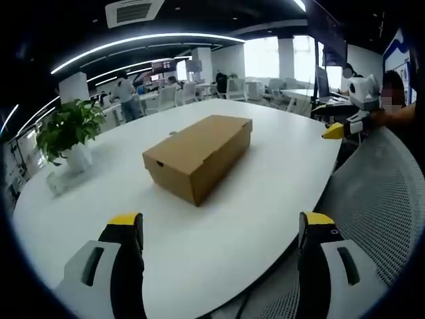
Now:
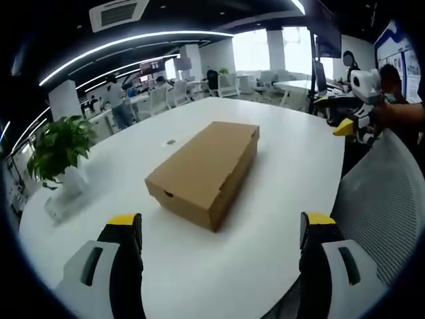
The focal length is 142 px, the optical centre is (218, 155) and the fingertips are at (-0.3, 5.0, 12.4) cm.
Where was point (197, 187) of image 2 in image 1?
[185, 159]
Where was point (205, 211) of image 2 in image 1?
[187, 176]
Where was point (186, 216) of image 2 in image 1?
[174, 189]
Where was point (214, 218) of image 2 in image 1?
[197, 191]
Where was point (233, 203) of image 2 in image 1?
[219, 183]
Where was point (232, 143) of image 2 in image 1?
[224, 130]
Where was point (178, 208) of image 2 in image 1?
[168, 181]
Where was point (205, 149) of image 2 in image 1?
[199, 133]
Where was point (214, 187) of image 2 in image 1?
[199, 158]
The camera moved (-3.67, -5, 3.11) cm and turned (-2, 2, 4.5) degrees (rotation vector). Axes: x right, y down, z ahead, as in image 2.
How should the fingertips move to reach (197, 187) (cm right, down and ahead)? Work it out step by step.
Same point in image 1: (185, 159)
Lens distortion: small
Corrected for the turn = (185, 159) rotated by (2, -2, -4.5) degrees = (180, 157)
Shift in y = 157 - 187 = -30 px
Pixels from centre = 157 - 155 = 2 px
Depth = (focal length · move down - pixels from centre · move ahead) / shift = (142 · (-5) - 2 · 3.11) / (-30) = (-710 - 6.22) / (-30) = -716.22 / (-30) = 23.9 cm
Right of the camera = (x - centre x) · depth / focal length = (197 - 218) · 23.9 / 142 = -3.5 cm
Down from the camera = (y - centre y) · depth / focal length = (187 - 155) · 23.9 / 142 = 5.4 cm
Offset = (right, down, depth) - fingertips = (-3.5, 5.4, 23.9) - (-0.3, 5.0, 12.4) = (-3.2, 0.4, 11.5) cm
Between the fingers? no
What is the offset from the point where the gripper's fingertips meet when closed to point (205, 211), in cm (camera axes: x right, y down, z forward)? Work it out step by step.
Same point in image 1: (187, 176)
Lens distortion: small
Corrected for the turn = (187, 176) rotated by (2, -2, -4.5) degrees = (183, 174)
Shift in y = 174 - 211 = -37 px
Pixels from centre = 174 - 155 = 19 px
Depth = (focal length · move down - pixels from centre · move ahead) / shift = (142 · (-5) - 19 · 3.11) / (-37) = (-710 - 59.09) / (-37) = -769.09 / (-37) = 20.8 cm
Right of the camera ≈ -2.0 cm
Down from the camera ≈ 8.7 cm
Offset = (right, down, depth) - fingertips = (-2.0, 8.7, 20.8) - (-0.3, 5.0, 12.4) = (-1.7, 3.7, 8.4) cm
Between the fingers? no
